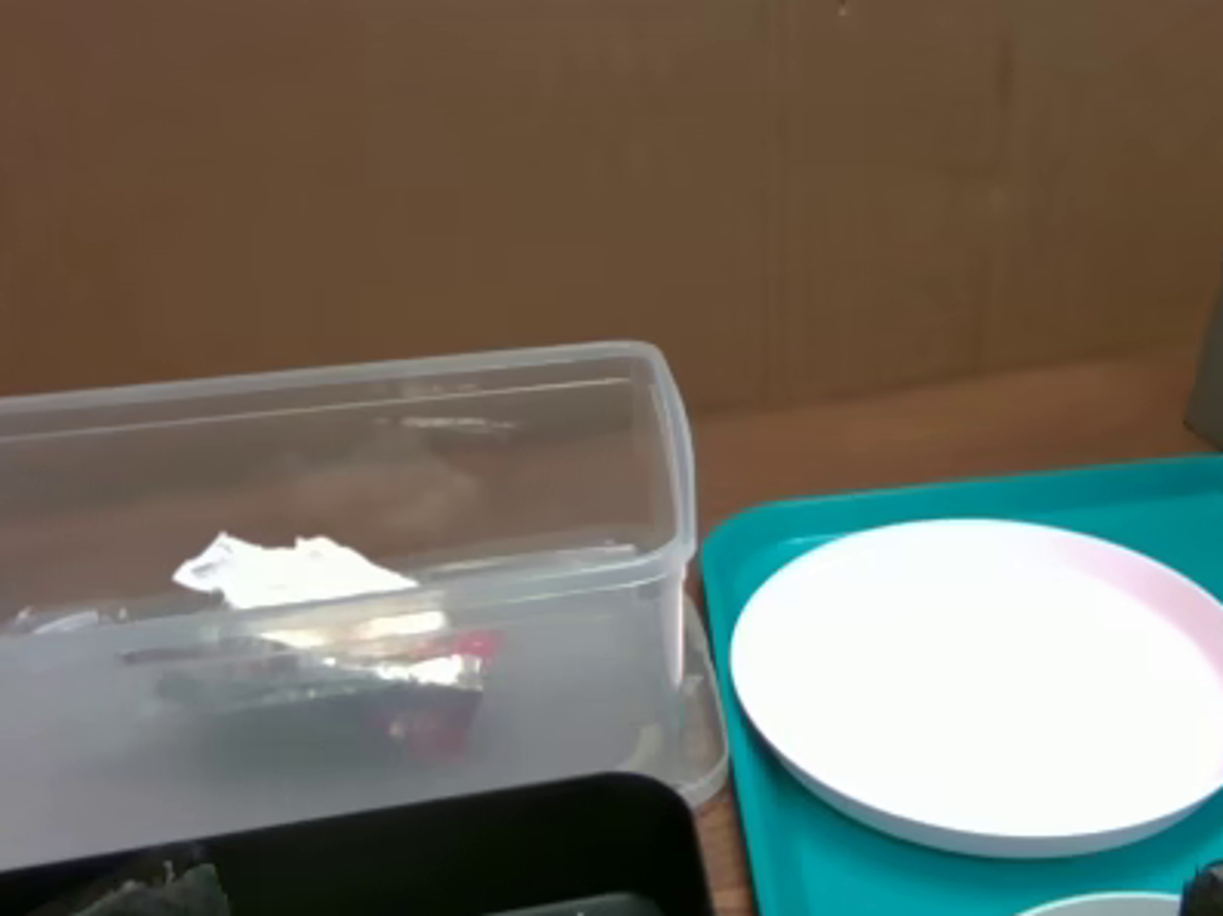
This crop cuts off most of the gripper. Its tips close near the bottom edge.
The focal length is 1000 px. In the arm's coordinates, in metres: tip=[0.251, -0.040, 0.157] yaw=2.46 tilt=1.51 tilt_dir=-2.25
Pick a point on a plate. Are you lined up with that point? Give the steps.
Plate: at (1000, 683)
Where the gripper would land, going straight down: below the image
Gap right in the image ≈ 0.101 m
Gap up in the image ≈ 0.233 m
Image right, in the arm's axes = (cos(yaw), sin(yaw)) = (cos(2.46), sin(2.46)) = (-0.777, 0.630)
Image up, in the arm's axes = (-sin(yaw), cos(yaw)) = (-0.630, -0.777)
Move = gap right * image right + gap up * image up = 0.101 * (-0.777, 0.630) + 0.233 * (-0.630, -0.777) = (-0.225, -0.117) m
New position = tip + move = (0.251, -0.040) + (-0.225, -0.117) = (0.026, -0.157) m
Length of the move = sqrt((-0.225)^2 + (-0.117)^2) = 0.254 m
Lined up (within 0.02 m)? 0.254 >= 0.02, so no
